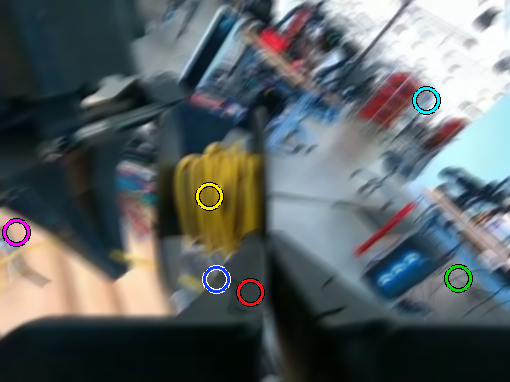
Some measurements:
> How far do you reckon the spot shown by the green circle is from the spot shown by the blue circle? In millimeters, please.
around 3456 mm
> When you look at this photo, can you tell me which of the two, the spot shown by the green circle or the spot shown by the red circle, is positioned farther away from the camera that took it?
the spot shown by the green circle
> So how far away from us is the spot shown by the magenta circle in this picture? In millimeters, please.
around 353 mm
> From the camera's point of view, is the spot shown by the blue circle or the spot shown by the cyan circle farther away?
the spot shown by the cyan circle
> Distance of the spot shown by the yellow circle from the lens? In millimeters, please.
around 123 mm
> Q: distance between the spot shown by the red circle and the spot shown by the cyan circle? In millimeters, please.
around 5125 mm
